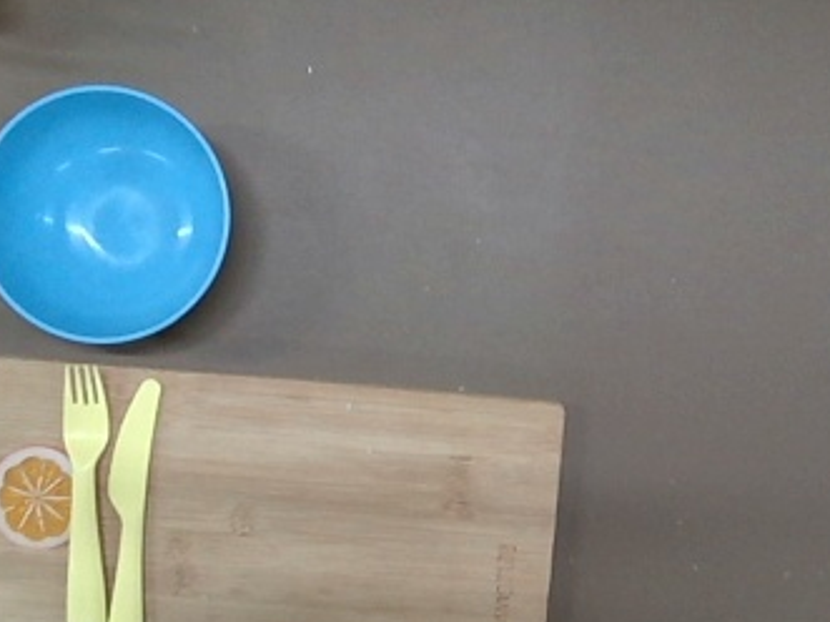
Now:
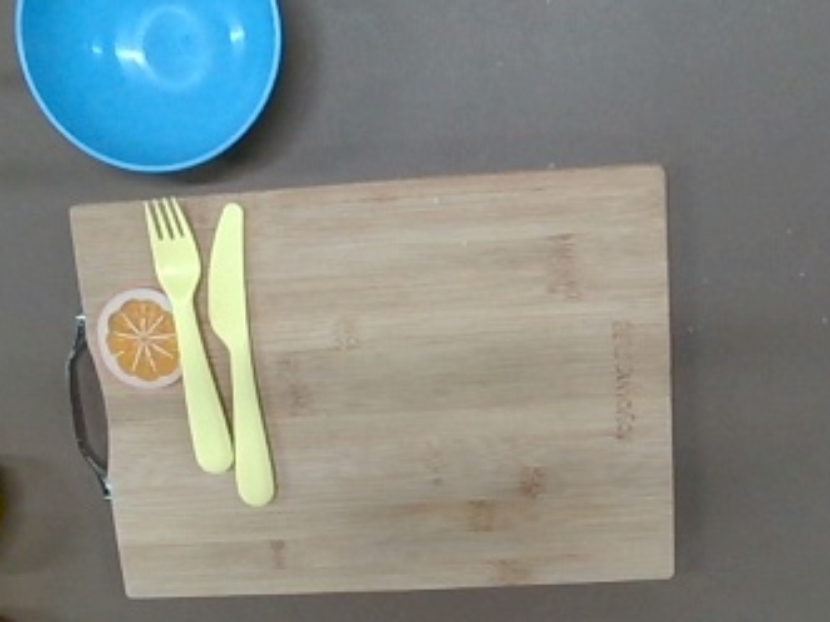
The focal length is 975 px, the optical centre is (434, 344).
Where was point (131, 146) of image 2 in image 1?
[63, 313]
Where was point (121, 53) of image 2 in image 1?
[71, 225]
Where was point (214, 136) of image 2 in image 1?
[147, 316]
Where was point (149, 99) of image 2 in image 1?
[89, 270]
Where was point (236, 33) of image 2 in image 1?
[186, 224]
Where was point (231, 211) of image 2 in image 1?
[150, 387]
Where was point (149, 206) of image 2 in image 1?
[69, 369]
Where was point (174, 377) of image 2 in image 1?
[60, 540]
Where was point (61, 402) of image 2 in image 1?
out of view
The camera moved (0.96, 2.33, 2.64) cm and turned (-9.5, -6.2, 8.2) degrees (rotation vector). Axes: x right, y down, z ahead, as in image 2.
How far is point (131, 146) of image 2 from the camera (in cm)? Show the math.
In image 1: (63, 313)
Lens distortion: small
Without the rotation = (63, 313) rotated by (9.5, 6.2, -8.2) degrees = (163, 198)
Disparity in y = 198 − 146 = 52 px
Pixels from centre = 198 − 344 = -146 px
Depth = (focal length × move down − pixels from centre × move ahead) ÷ disparity = (975 × 2.33 − (-146) × 2.64) ÷ 52 = (2271.75 − (-385.44)) ÷ 52 = 2657.19 ÷ 52 = 51.1 cm
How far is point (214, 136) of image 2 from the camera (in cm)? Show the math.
In image 1: (147, 316)
Lens distortion: small
Without the rotation = (147, 316) rotated by (9.5, 6.2, -8.2) degrees = (242, 189)
Disparity in y = 189 − 136 = 53 px
Pixels from centre = 189 − 344 = -155 px
Depth = (focal length × move down − pixels from centre × move ahead) ÷ disparity = (975 × 2.33 − (-155) × 2.64) ÷ 53 = (2271.75 − (-409.2)) ÷ 53 = 2680.95 ÷ 53 = 50.6 cm
